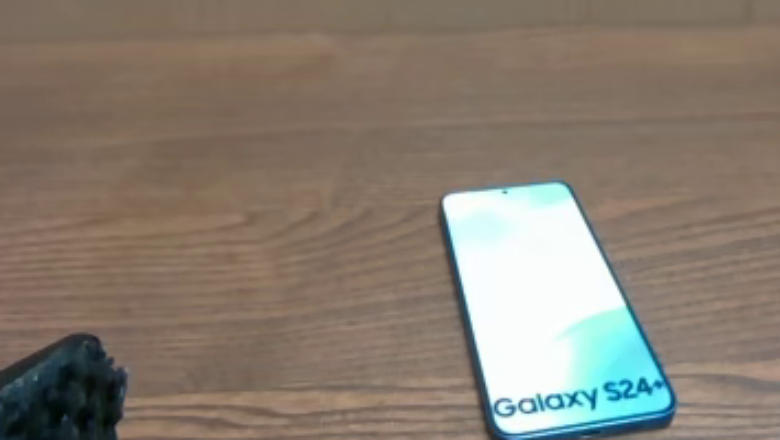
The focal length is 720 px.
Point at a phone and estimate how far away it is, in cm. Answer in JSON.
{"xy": [574, 383], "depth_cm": 28.7}
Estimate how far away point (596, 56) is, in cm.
57.3
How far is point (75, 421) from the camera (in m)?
0.087
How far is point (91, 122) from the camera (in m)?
0.483
